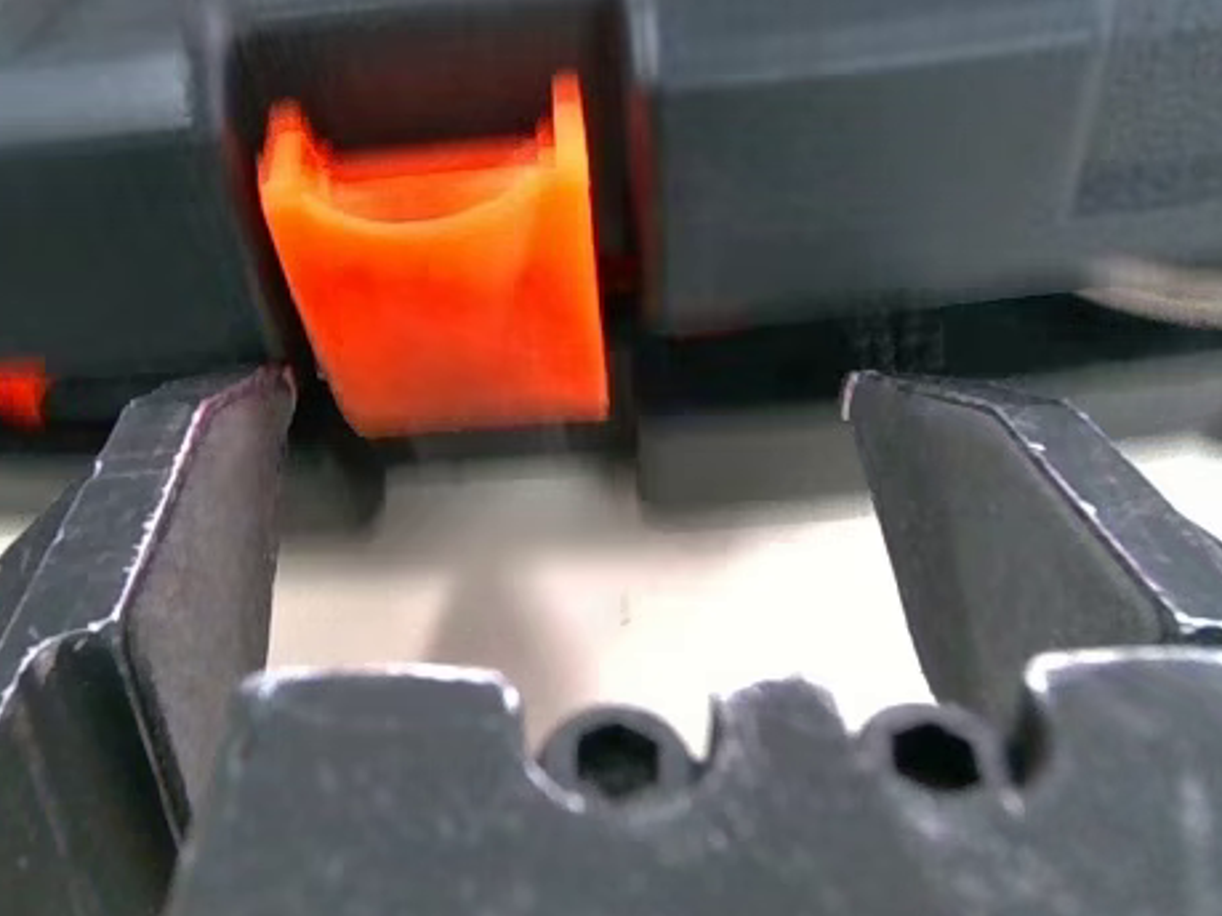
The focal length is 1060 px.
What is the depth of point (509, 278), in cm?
8.7
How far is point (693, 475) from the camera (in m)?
0.12
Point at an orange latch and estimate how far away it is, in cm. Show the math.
Pixel: (440, 264)
Endpoints: (287, 273), (592, 246)
Span in the image = √((592 − 287)² + (273 − 246)²) = 306 px
Physical span ≈ 2.6 cm
Depth = focal length × physical span / span in the image = 1060 × 2.6 / 306 = 9.0 cm
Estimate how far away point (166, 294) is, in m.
0.10
